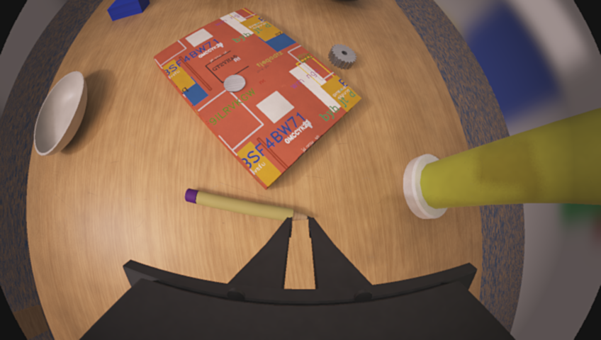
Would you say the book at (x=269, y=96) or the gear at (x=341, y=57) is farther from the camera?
The gear.
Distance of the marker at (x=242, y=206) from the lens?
Approx. 0.178 metres.
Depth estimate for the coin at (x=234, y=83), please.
Approx. 0.194 metres.
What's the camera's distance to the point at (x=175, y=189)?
Approx. 0.178 metres.
